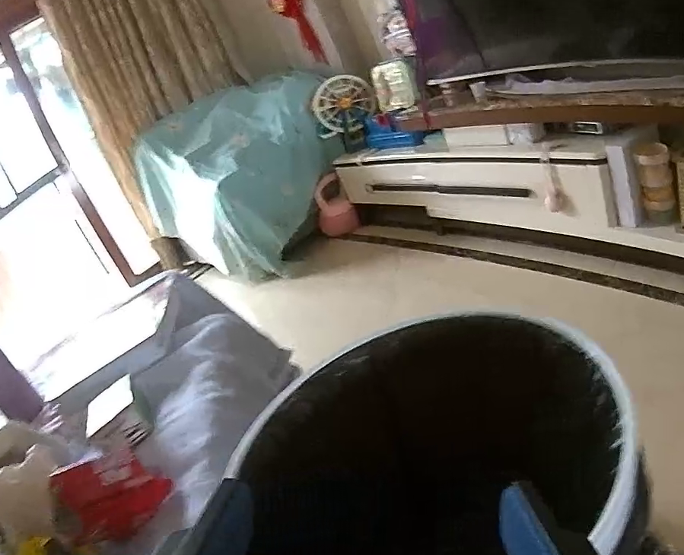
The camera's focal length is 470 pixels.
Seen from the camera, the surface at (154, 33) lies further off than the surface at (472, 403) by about 74.5 inches.
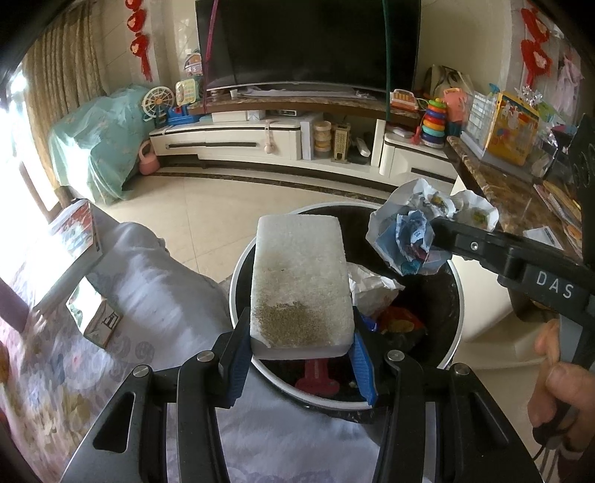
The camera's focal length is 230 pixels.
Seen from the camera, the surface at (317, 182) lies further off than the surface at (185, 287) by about 35.3 inches.
